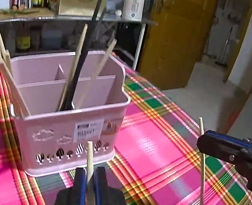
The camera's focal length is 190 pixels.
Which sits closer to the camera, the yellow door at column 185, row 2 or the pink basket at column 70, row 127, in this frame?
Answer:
the pink basket
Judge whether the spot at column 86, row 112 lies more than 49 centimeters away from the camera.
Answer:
no
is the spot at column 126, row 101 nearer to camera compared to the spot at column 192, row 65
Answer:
yes
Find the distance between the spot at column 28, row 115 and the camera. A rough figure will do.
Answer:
about 18 centimeters
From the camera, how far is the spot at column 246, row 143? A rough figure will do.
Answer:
about 16 centimeters
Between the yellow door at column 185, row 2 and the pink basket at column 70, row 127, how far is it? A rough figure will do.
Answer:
about 172 centimeters
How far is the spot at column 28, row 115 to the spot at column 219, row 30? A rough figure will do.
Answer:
about 405 centimeters
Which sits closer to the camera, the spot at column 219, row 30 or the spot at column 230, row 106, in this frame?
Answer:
the spot at column 230, row 106
